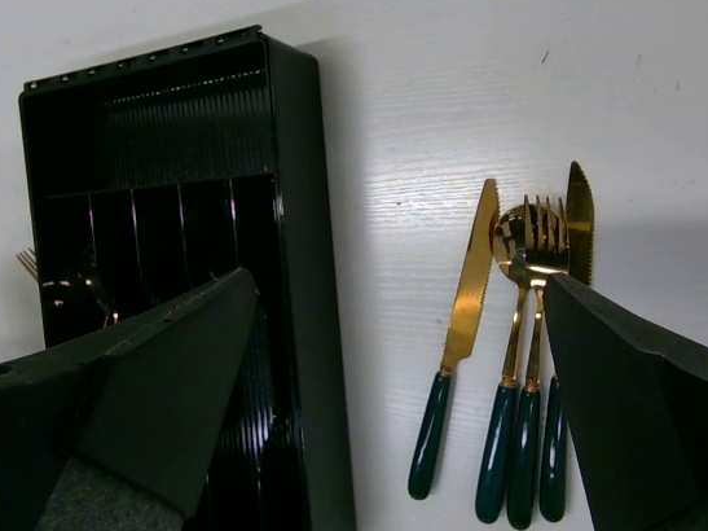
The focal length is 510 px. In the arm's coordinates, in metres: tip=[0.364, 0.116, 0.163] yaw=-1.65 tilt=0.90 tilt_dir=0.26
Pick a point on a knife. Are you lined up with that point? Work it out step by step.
Knife: at (466, 310)
Going straight down, the gripper lands at: (503, 244)
Error right in the image: about -0.024 m
Error up in the image: about -0.040 m
Image right, in the arm's axes = (cos(yaw), sin(yaw)) = (cos(-1.65), sin(-1.65)) = (-0.079, -0.997)
Image up, in the arm's axes = (-sin(yaw), cos(yaw)) = (0.997, -0.079)
Move = error right * image right + error up * image up = -0.024 * (-0.079, -0.997) + (-0.040) * (0.997, -0.079) = (-0.038, 0.027) m
Target = tip + move = (0.364, 0.116) + (-0.038, 0.027) = (0.326, 0.143) m
Length of the move = sqrt((-0.038)^2 + 0.027^2) = 0.047 m
Lined up (within 0.02 m)? 0.047 >= 0.02, so no
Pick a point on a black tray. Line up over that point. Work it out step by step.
Black tray: at (176, 169)
Going straight down, the gripper lands at: (503, 244)
Error right in the image: about -0.236 m
Error up in the image: about 0.043 m
Image right, in the arm's axes = (cos(yaw), sin(yaw)) = (cos(-1.65), sin(-1.65)) = (-0.079, -0.997)
Image up, in the arm's axes = (-sin(yaw), cos(yaw)) = (0.997, -0.079)
Move = error right * image right + error up * image up = -0.236 * (-0.079, -0.997) + 0.043 * (0.997, -0.079) = (0.062, 0.232) m
Target = tip + move = (0.364, 0.116) + (0.062, 0.232) = (0.426, 0.348) m
Length of the move = sqrt(0.062^2 + 0.232^2) = 0.240 m
Lined up before the move (within 0.02 m)? 0.240 >= 0.02, so no
